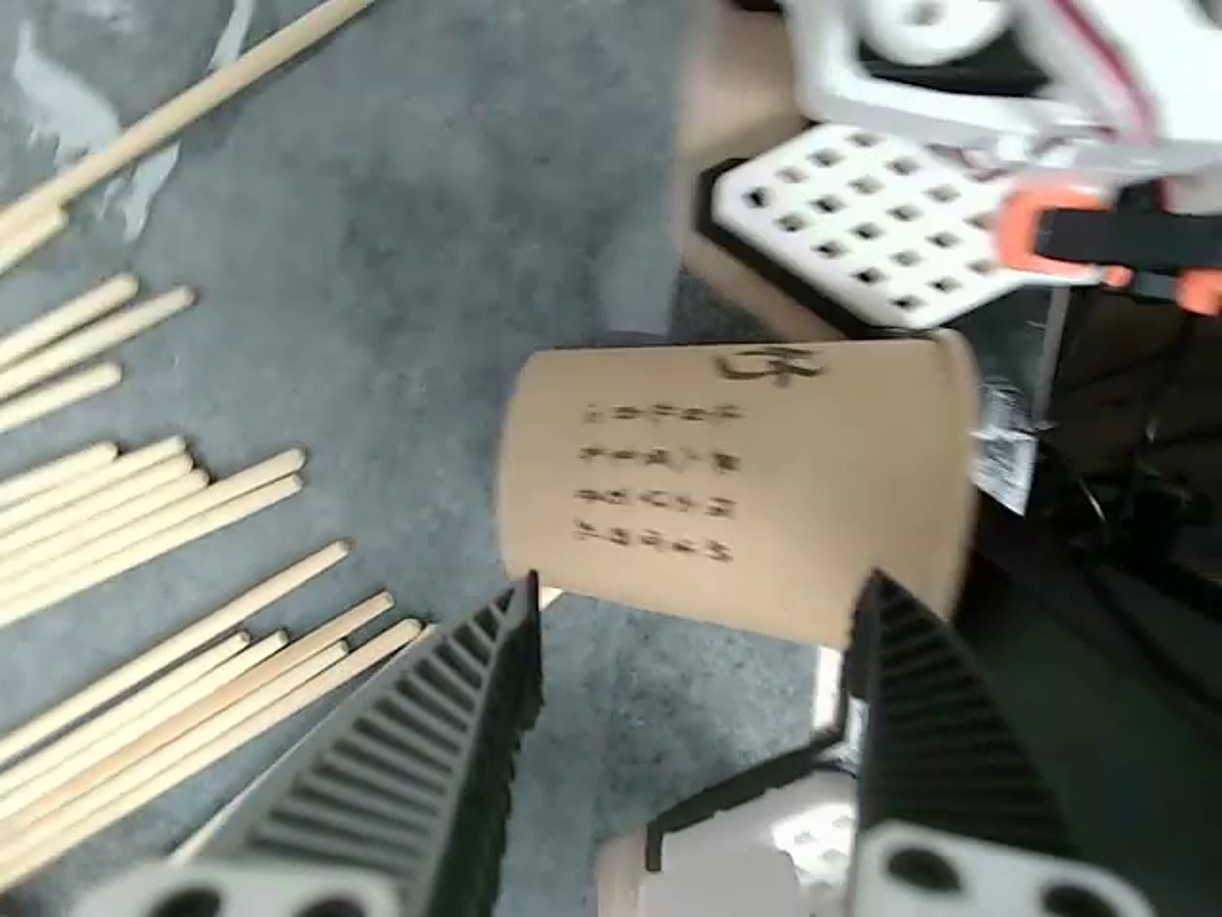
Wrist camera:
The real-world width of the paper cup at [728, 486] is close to 6 cm.
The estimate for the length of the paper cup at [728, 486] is 9 cm.
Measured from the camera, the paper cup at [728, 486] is 16 cm away.
